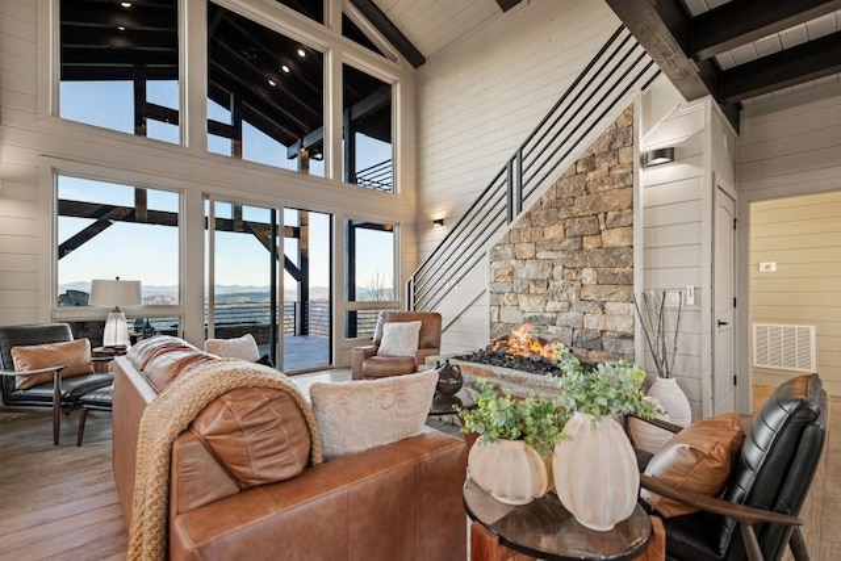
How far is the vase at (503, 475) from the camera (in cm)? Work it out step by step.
Opposite edges: (468, 470), (547, 470)
True size ~ 23.7 cm
Size in the image = 547 - 468 = 79 px
Focal length ~ 410 px
Distance from the camera = focal length * true size / size in the image = 410 * 23.7 / 79 = 123.0 cm
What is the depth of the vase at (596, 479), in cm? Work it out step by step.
Opposite edges: (593, 416), (593, 530)
True size ~ 31.0 cm
Size in the image = 530 - 416 = 114 px
Distance from the camera = focal length * true size / size in the image = 410 * 31.0 / 114 = 111.5 cm
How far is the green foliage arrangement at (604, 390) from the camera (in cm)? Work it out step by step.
Opposite edges: (562, 394), (657, 405)
True size ~ 26.7 cm
Size in the image = sqrt((657 - 562)**2 + (405 - 394)**2) = 96 px
Distance from the camera = focal length * true size / size in the image = 410 * 26.7 / 96 = 114.0 cm
